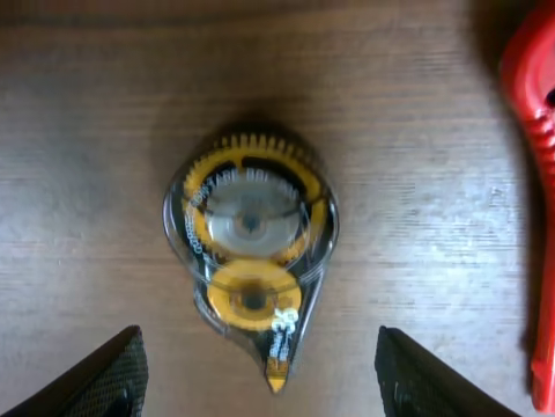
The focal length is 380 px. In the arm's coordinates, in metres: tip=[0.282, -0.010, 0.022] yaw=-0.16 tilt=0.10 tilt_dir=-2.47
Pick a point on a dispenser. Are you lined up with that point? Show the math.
Dispenser: at (249, 232)
Spot straight below the gripper: (268, 293)
Offset right in the picture ≈ -0.005 m
Offset up in the picture ≈ 0.020 m
Picture right, in the arm's axes = (cos(yaw), sin(yaw)) = (cos(-0.16), sin(-0.16)) = (0.987, -0.159)
Picture up, in the arm's axes = (-sin(yaw), cos(yaw)) = (0.159, 0.987)
Move = offset right · picture right + offset up · picture up = -0.005 · (0.987, -0.159) + 0.020 · (0.159, 0.987) = (-0.002, 0.021) m
Goal = tip + move = (0.282, -0.010) + (-0.002, 0.021) = (0.280, 0.011) m
Distance to move = √((-0.002)² + 0.021²) = 0.021 m
Lined up (within 0.02 m)? 0.021 ≥ 0.02, so no
